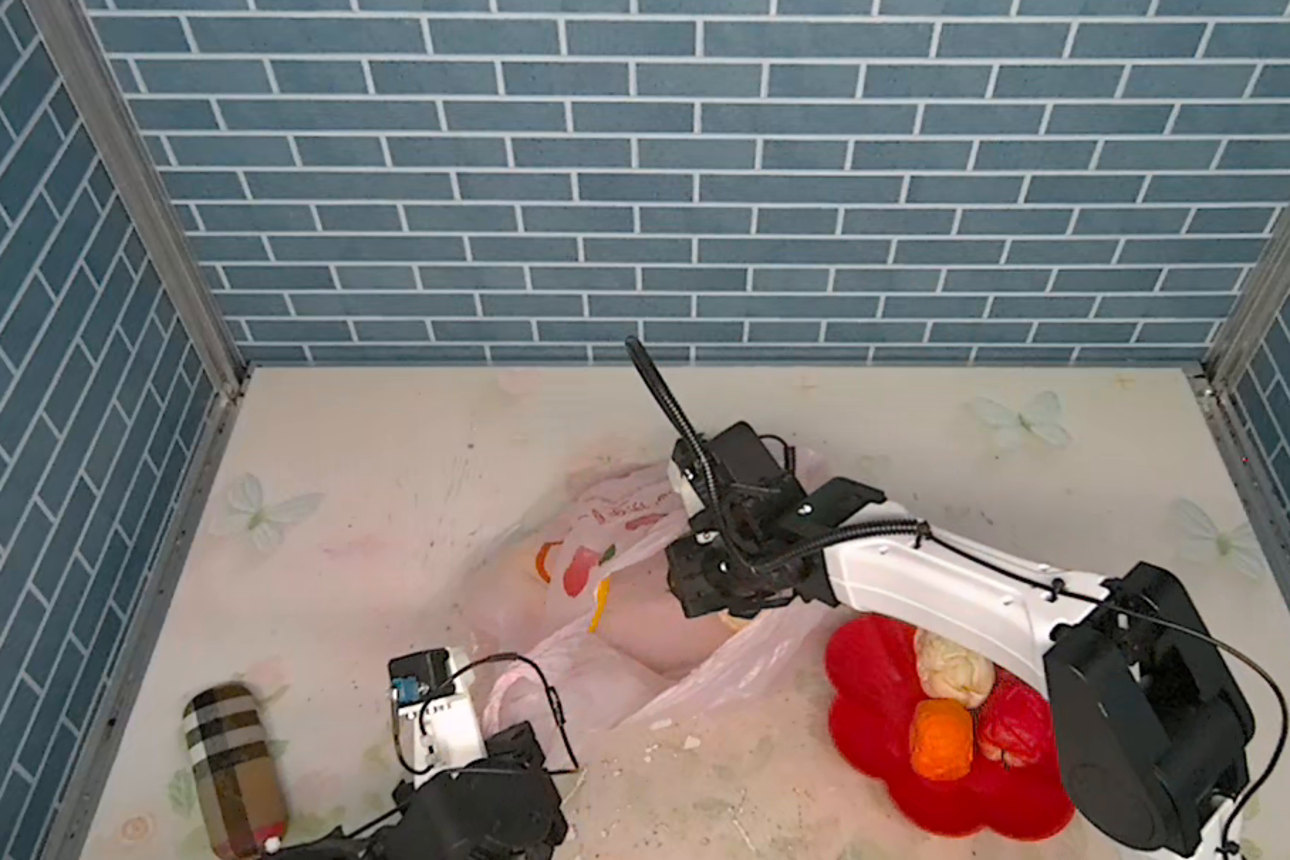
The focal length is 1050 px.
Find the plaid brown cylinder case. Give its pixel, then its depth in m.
(225, 724), 0.912 m
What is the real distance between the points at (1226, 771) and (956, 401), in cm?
69.5
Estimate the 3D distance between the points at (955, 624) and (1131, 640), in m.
0.10
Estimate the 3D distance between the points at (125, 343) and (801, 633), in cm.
74.3
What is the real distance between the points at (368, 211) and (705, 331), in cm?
39.5
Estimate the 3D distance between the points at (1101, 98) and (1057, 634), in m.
0.66
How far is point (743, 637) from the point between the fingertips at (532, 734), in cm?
17.8
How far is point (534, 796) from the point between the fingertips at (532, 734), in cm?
19.0
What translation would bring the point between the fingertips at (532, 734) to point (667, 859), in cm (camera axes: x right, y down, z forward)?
9.6, 13.4, 11.3
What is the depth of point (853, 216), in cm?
110.4
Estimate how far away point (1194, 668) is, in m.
0.56
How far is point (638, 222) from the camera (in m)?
1.12
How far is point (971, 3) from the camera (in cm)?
93.2
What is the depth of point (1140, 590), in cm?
56.3
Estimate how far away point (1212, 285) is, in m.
1.18
